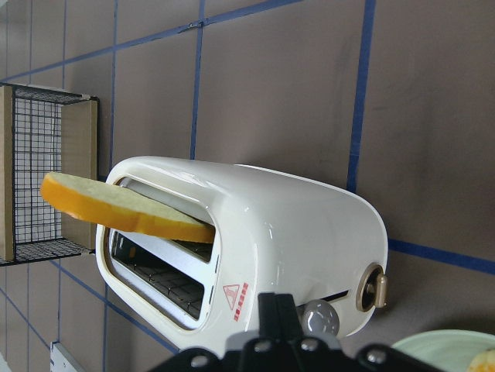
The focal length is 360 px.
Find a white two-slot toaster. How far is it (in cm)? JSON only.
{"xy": [303, 238], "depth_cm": 22.1}
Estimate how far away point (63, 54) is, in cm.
81.9
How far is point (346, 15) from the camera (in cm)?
34.5
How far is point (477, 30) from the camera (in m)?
0.271
